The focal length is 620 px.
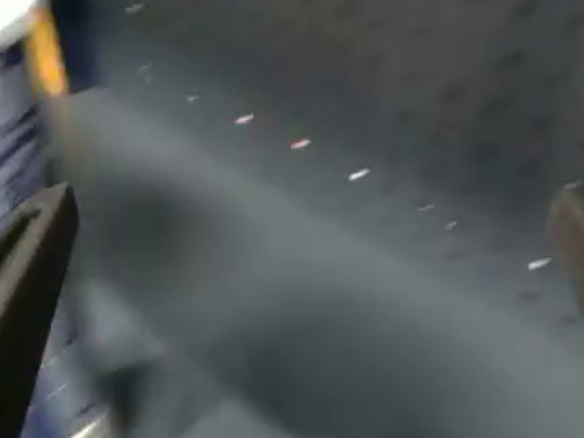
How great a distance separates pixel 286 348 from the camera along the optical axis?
0.335 m

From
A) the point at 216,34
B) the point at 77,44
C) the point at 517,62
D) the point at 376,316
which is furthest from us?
the point at 77,44

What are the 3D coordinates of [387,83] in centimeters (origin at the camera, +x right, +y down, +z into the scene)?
(5.4, -7.6, 34.8)

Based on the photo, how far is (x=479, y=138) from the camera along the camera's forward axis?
0.325m

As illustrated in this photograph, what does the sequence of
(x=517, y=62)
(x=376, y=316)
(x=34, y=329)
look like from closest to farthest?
(x=34, y=329) → (x=517, y=62) → (x=376, y=316)

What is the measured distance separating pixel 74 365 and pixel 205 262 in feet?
0.570

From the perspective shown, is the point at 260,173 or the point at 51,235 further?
the point at 260,173

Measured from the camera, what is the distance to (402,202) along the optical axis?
1.241ft

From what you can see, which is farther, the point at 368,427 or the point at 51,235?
the point at 368,427

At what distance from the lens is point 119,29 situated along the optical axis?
19.36 inches

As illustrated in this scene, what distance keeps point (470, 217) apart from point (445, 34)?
4.03 inches

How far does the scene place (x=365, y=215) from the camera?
0.404 meters

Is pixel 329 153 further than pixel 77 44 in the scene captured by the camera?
No

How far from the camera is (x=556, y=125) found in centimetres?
29.5

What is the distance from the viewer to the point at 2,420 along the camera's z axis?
87mm

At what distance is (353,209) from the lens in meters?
0.409

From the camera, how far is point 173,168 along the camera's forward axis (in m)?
0.460

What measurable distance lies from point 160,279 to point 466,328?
182 mm

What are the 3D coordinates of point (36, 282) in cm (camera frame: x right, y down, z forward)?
(-4.2, 1.1, 10.0)

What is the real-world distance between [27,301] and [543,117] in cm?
26.6

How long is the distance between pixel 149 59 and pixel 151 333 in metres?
0.240

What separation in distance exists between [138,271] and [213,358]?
0.082 meters

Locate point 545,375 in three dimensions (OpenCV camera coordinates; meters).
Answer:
(0.135, 0.083, 0.330)
